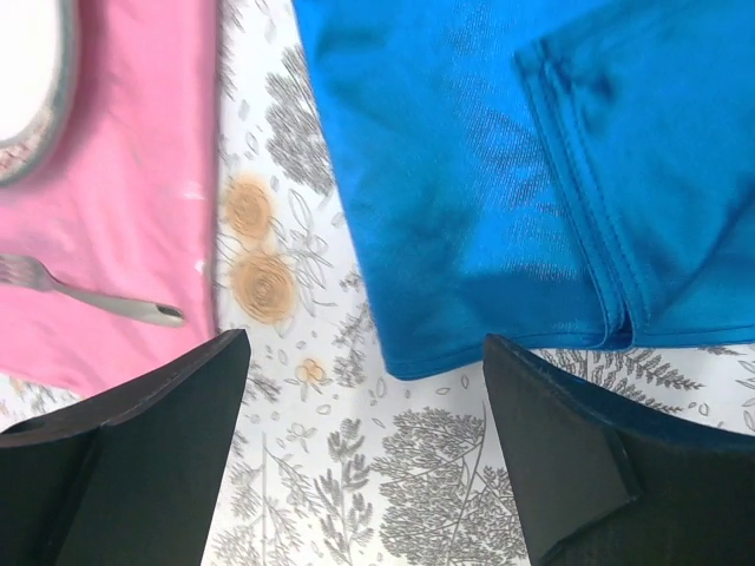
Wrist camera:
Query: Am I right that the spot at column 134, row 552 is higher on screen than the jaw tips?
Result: No.
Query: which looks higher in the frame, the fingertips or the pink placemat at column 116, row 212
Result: The pink placemat at column 116, row 212 is higher in the frame.
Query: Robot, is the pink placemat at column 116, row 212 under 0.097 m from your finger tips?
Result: No
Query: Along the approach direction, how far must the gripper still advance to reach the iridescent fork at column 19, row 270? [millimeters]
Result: Close to 122 mm.
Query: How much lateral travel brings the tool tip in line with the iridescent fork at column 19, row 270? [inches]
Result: Probably 9.2 in left.
